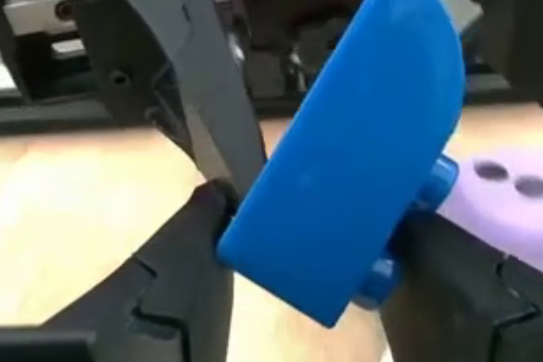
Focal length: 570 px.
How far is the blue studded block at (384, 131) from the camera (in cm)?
8.2
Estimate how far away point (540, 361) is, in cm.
5.2
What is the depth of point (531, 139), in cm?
45.3
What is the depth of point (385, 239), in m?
0.08
